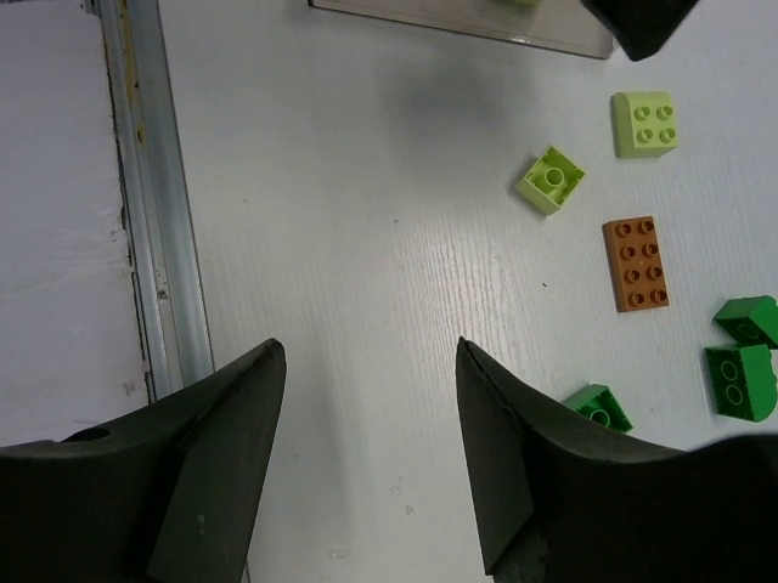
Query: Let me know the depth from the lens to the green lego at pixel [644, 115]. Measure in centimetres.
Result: 32.3 centimetres.
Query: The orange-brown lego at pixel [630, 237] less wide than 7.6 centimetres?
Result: Yes.
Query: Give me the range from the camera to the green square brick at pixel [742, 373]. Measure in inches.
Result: 11.9 inches.
